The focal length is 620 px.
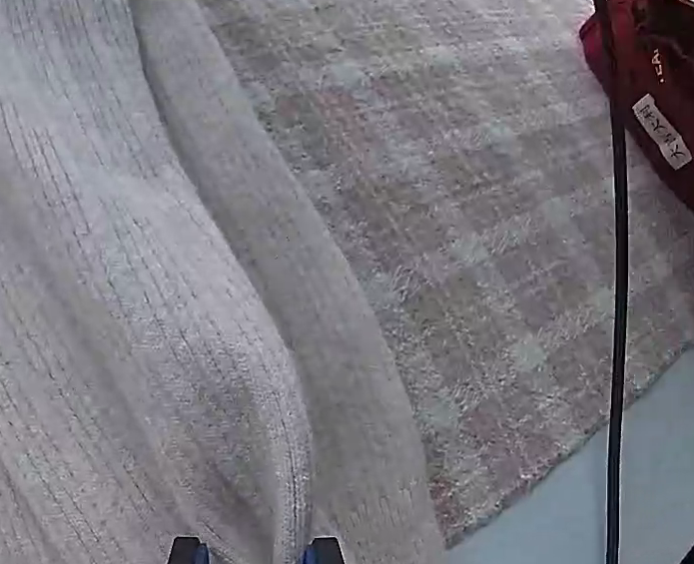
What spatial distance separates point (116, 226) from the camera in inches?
5.47

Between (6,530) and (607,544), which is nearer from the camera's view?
(6,530)

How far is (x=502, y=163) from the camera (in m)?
0.23

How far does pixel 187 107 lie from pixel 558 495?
170 mm

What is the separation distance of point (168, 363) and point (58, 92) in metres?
0.09

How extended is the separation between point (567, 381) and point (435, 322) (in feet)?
0.18

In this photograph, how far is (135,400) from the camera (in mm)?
128

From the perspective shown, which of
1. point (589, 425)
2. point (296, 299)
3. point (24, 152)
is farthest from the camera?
point (589, 425)

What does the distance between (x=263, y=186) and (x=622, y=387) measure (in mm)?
148

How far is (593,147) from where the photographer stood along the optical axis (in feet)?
0.85

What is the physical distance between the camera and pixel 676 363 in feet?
0.76

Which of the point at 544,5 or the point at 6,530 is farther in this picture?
the point at 544,5

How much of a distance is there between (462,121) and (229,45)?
0.299 ft

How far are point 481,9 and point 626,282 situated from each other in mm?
142

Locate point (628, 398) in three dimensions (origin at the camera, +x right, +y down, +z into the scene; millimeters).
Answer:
(108, 39, 212)

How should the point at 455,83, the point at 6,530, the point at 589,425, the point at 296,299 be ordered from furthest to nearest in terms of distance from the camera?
the point at 455,83 > the point at 589,425 > the point at 296,299 > the point at 6,530

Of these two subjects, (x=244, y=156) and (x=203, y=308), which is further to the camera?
(x=244, y=156)

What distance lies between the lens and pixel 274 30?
21.5 centimetres

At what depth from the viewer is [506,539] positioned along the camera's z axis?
0.564 ft

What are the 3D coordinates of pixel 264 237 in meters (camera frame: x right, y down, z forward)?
(-0.023, -0.013, 0.173)

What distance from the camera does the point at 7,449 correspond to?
0.12 meters

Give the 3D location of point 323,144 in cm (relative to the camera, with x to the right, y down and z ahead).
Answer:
(-0.7, -4.6, 20.0)

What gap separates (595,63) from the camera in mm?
283
